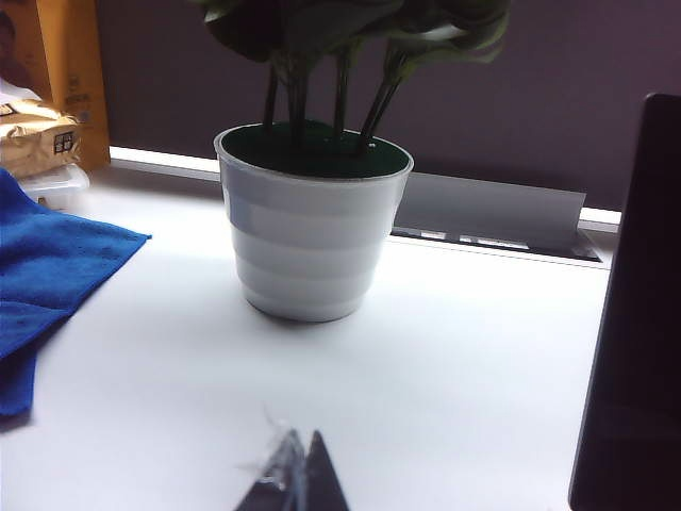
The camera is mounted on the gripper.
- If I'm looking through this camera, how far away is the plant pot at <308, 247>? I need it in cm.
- Somewhere near 35.5 centimeters.
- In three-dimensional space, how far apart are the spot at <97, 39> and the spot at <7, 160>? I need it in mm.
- Somewhere around 224 millimeters.
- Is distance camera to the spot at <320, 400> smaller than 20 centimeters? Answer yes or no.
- no
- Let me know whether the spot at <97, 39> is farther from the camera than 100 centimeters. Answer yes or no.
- no
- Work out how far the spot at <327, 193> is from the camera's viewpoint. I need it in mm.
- Maybe 329 millimeters.
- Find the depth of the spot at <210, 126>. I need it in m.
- 0.664 meters.
